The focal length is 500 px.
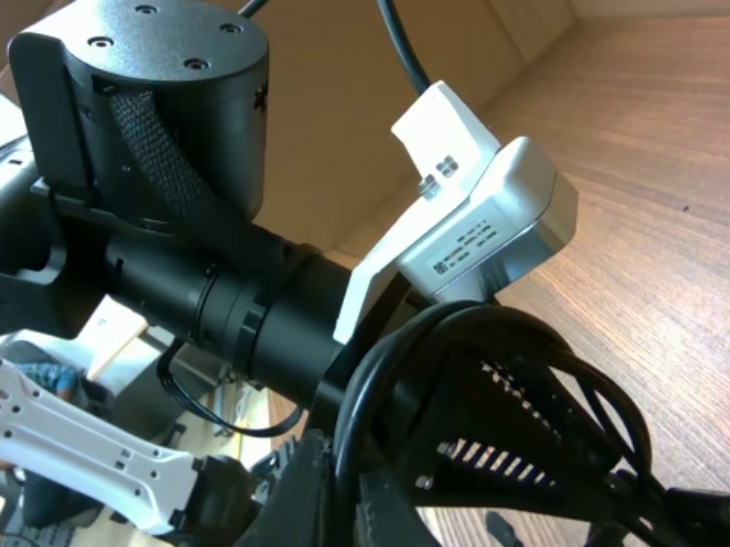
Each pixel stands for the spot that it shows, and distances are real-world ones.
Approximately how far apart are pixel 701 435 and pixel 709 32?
52.0 cm

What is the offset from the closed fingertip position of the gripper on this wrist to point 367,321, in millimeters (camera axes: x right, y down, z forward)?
(5, -19, 62)

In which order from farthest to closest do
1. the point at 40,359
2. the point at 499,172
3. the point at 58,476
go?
the point at 40,359
the point at 58,476
the point at 499,172

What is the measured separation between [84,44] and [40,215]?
2.71 inches

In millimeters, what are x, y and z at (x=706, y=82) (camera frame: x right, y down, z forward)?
(381, -213, 564)

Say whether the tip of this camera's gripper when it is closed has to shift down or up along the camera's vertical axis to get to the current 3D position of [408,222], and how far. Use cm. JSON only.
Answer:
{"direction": "up", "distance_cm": 4.9}

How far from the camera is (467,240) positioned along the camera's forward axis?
12.6cm

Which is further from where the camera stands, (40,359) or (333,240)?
(40,359)

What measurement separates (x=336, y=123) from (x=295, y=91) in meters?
0.088

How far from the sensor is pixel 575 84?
74.3 cm

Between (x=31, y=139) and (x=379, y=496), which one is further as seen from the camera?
(x=31, y=139)

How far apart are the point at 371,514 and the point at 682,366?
1.334 feet

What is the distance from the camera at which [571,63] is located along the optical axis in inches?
31.21

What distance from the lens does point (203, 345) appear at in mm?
180

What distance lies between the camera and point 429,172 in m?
0.149

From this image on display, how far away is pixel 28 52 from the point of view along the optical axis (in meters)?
0.132

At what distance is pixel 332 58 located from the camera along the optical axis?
798mm

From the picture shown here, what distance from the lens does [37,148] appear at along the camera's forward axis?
6.04 inches

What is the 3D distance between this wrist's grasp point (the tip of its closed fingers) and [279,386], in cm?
8.4

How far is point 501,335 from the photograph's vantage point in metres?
0.143

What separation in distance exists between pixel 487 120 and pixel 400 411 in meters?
0.803

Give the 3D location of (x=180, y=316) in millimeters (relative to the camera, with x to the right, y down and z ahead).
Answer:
(-68, 16, 178)

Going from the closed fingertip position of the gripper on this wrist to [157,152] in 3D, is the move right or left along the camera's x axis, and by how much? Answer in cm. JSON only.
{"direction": "left", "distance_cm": 5.4}

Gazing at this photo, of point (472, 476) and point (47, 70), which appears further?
point (472, 476)

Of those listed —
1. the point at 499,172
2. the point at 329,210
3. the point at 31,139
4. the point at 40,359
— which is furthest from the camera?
the point at 40,359

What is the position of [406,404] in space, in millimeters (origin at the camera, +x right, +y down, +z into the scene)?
(12, 38, 143)

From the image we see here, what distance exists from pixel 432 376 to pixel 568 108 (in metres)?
0.688
